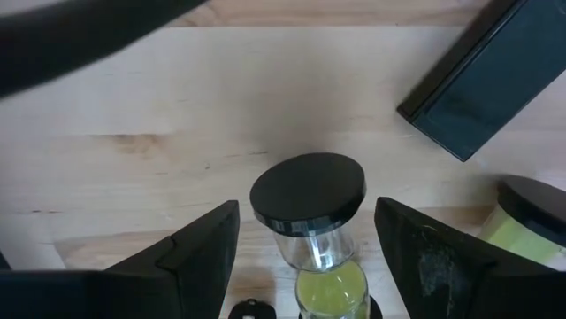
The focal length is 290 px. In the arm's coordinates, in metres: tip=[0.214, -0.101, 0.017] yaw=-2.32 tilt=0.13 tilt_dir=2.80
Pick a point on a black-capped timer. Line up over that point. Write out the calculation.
Black-capped timer: pixel (309, 221)
Spot straight below the gripper: (311, 212)
Gap right in the picture ≈ -0.003 m
Gap up in the picture ≈ 0.007 m (as if seen from straight overhead; perspective puts the point's pixel below the landing spot)
Picture right, in the arm's axes = (cos(yaw), sin(yaw)) = (cos(-2.32), sin(-2.32)) = (-0.681, -0.732)
Picture up, in the arm's axes = (-sin(yaw), cos(yaw)) = (0.732, -0.681)
Move = gap right × picture right + gap up × picture up = -0.003 × (-0.681, -0.732) + 0.007 × (0.732, -0.681) = (0.007, -0.003) m
New position = tip + move = (0.214, -0.101) + (0.007, -0.003) = (0.221, -0.104) m
Length of the move = √(0.007² + (-0.003)²) = 0.008 m
Lined up before the move (within 0.02 m)? 0.008 < 0.02, so yes
